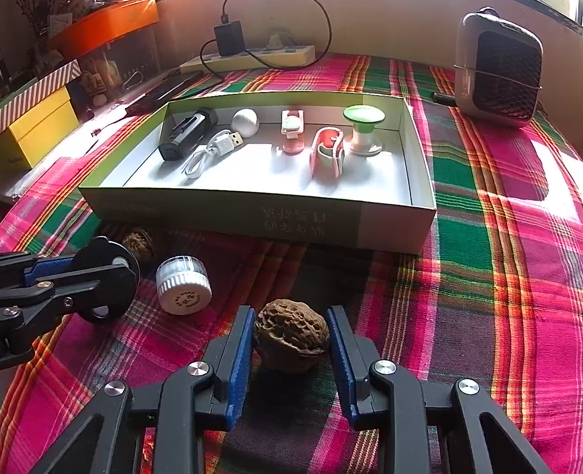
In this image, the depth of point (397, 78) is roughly thirty-six centimetres.
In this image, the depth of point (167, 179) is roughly twenty-two centimetres.
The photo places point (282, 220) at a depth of fifteen centimetres.
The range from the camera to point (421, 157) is sixteen centimetres.
